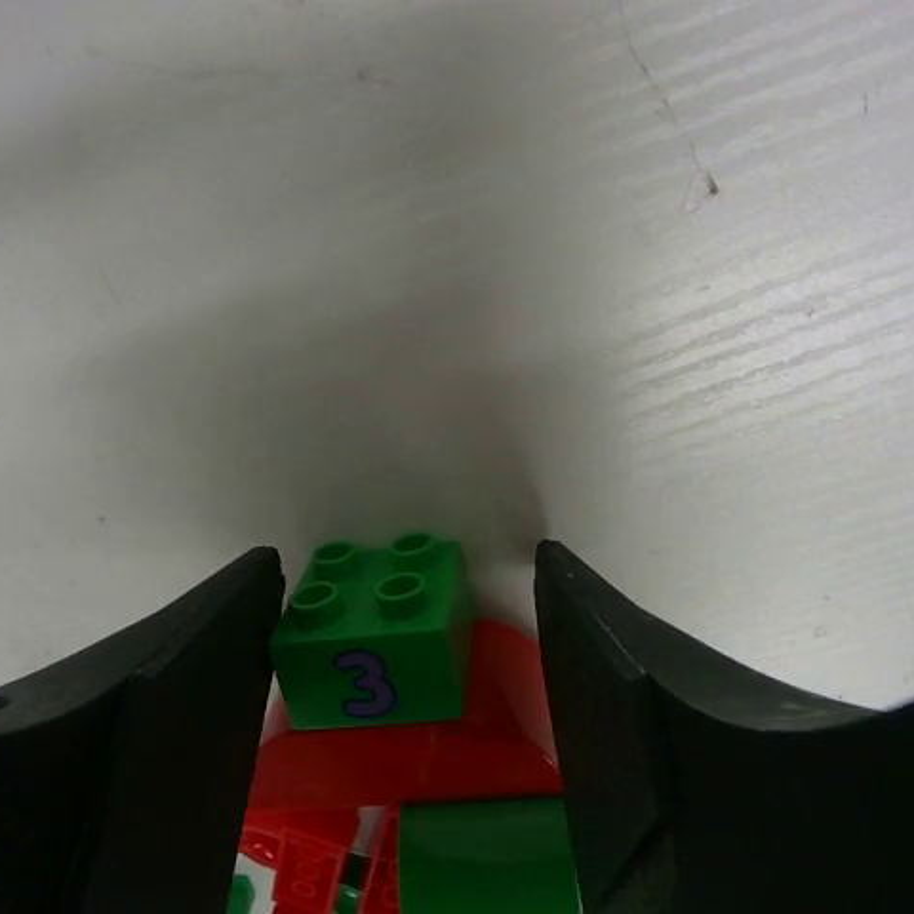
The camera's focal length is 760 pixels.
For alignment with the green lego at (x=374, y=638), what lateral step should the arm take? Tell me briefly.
It's 0.5 cm to the left.
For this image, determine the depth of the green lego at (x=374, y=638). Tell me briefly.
Roughly 12.5 cm from the viewpoint.
